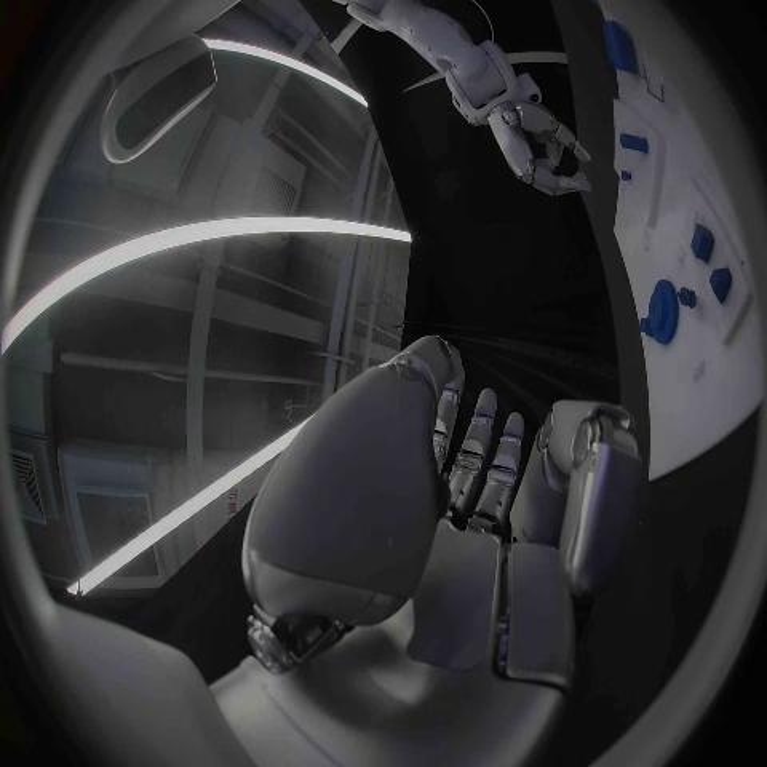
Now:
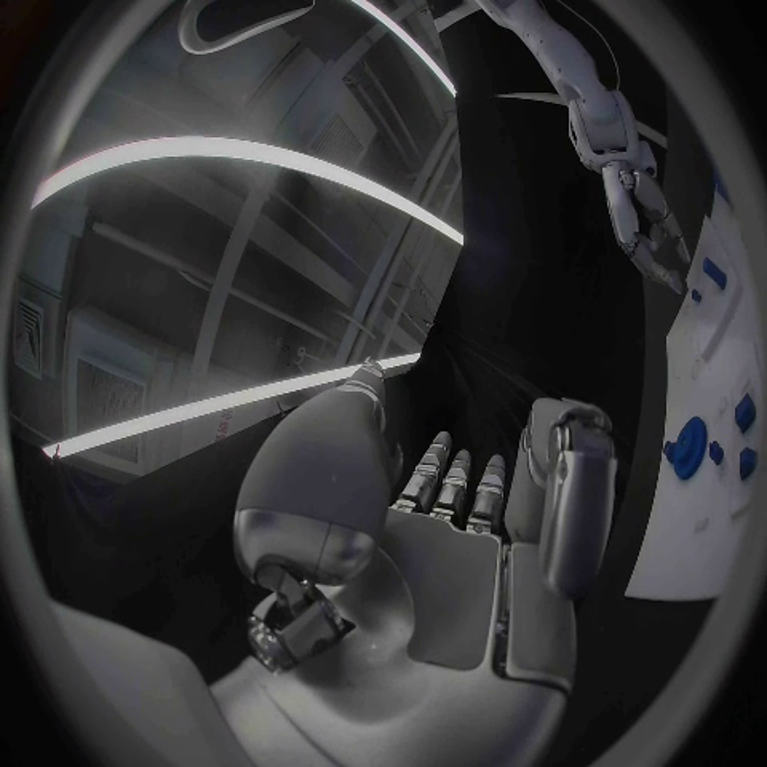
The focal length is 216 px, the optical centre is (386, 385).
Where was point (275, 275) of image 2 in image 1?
[245, 342]
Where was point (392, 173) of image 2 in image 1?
[329, 202]
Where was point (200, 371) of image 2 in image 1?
[196, 462]
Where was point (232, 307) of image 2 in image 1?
[211, 389]
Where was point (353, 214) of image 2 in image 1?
[304, 256]
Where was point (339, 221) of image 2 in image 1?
[292, 267]
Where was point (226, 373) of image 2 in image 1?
[221, 454]
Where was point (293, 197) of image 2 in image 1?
[243, 262]
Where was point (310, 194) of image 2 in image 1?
[259, 252]
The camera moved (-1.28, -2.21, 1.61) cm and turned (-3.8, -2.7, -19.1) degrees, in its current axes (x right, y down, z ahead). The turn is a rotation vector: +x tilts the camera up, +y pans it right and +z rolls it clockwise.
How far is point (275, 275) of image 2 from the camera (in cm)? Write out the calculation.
Match in image 1: (245, 342)
Lens distortion: too large to triangulate
Depth ≈ 188.5 cm
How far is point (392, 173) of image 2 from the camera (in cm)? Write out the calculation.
Match in image 1: (329, 202)
Lens distortion: too large to triangulate
Depth ≈ 220.5 cm
